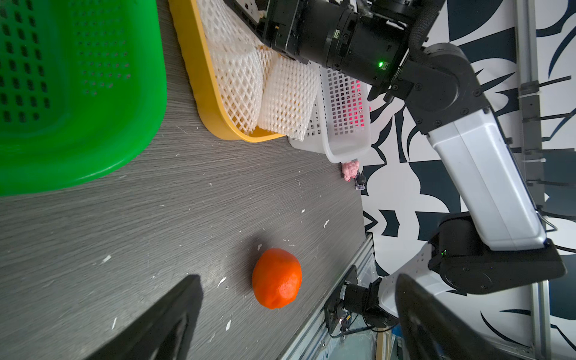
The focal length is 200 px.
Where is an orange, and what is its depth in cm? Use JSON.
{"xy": [277, 274], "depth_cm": 28.1}
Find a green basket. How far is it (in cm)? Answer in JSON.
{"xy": [82, 73], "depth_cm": 16.5}
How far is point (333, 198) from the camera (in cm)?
56.6
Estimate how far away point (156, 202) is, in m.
0.22
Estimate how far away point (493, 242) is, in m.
0.25
